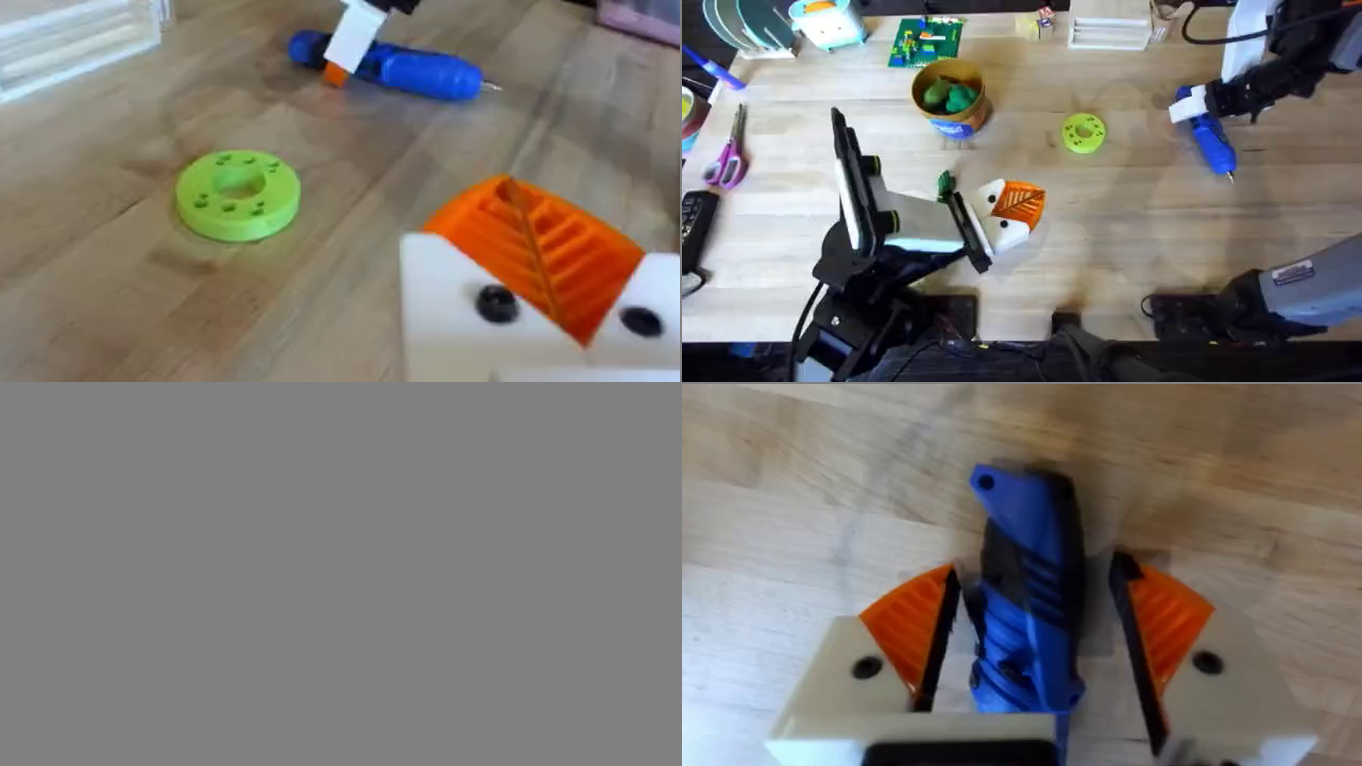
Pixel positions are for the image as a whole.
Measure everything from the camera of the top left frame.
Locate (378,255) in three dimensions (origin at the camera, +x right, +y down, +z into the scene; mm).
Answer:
(28, 45, 398)

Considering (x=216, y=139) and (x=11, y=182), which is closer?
(x=11, y=182)

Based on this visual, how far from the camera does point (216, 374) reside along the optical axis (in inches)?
12.48

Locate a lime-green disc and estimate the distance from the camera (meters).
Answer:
(236, 191), 0.428 meters

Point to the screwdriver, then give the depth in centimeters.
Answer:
(412, 71), 55.8 centimeters

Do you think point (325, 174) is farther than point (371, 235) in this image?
Yes

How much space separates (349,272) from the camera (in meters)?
0.383

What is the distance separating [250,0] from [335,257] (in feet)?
1.576

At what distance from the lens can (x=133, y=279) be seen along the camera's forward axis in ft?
1.198

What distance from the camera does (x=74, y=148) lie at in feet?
1.532

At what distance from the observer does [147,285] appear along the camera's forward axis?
1.186 ft

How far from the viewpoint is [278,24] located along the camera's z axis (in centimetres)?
69.8

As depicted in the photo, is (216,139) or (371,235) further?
(216,139)

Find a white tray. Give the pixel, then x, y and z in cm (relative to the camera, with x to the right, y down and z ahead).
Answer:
[36,31], at (-27.9, -14.7, 52.8)

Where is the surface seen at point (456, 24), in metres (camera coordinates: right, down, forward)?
(0.158, -0.225, 0.749)

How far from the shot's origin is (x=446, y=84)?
0.556 metres

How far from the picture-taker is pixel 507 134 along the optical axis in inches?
21.19

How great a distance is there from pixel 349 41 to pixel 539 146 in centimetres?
21.1

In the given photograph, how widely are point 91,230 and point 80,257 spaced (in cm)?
2.7

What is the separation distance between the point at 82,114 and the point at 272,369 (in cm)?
31.1
